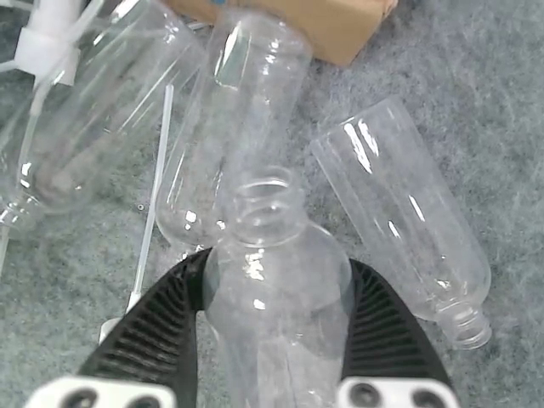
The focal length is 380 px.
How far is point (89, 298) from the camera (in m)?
0.186
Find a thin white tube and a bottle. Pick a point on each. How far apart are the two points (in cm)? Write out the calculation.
Thin white tube: pixel (168, 93), depth: about 18.6 cm
Bottle: pixel (278, 289), depth: about 12.1 cm
Difference across the image: about 9.4 cm
Depth difference = 18.6 - 12.1 = 6.5 cm
Total distance = sqrt(difference across the image^2 + depth difference^2) = sqrt(9.4^2 + 6.5^2) = 11.4 cm
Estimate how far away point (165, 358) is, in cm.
8.8
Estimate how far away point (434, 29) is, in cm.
18.8
